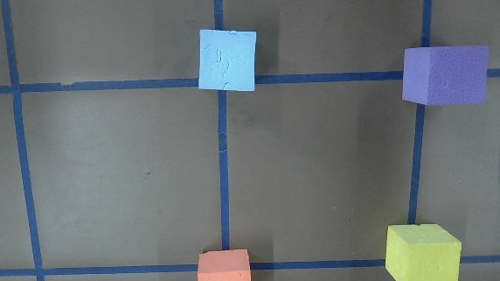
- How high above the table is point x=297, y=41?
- ~0.0cm
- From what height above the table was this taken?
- ~48.2cm
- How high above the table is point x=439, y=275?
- ~6.0cm
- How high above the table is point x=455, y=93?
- ~6.4cm
